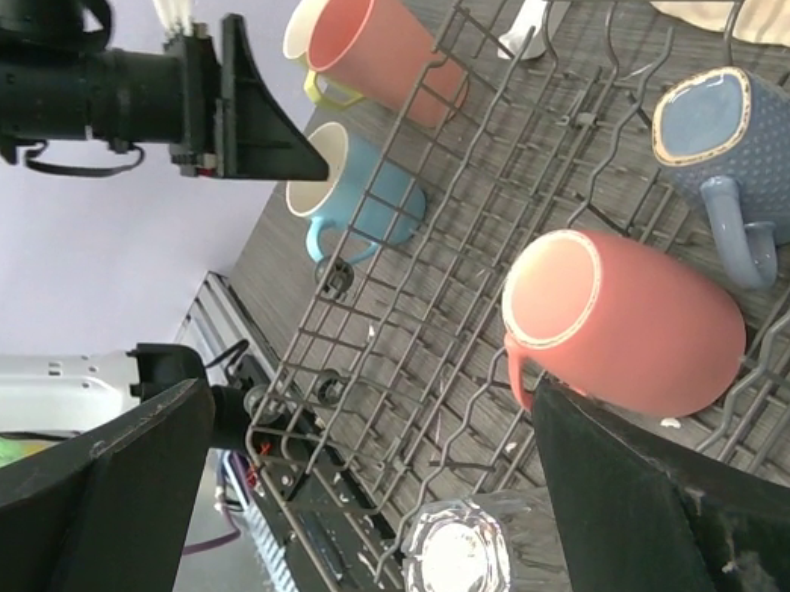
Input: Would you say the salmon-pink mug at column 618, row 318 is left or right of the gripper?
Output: right
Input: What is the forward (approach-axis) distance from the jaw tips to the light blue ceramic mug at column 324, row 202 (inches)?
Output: 11.4 inches
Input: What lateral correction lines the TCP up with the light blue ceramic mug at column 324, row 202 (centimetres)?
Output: left by 4.1 centimetres
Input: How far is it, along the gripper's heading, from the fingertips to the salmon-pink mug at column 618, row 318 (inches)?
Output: 3.2 inches
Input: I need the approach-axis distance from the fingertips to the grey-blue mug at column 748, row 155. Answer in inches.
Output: 5.2 inches
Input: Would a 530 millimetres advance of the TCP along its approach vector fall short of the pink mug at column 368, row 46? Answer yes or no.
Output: no
